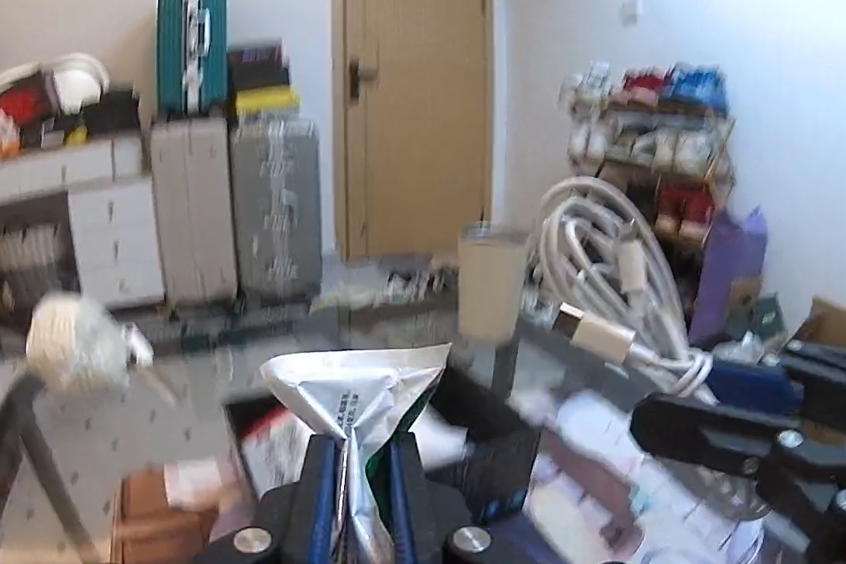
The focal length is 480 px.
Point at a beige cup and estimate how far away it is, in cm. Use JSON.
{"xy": [492, 255], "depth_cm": 49.8}
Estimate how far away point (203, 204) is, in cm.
166.5
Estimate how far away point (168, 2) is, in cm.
135.4
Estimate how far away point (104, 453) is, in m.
0.362
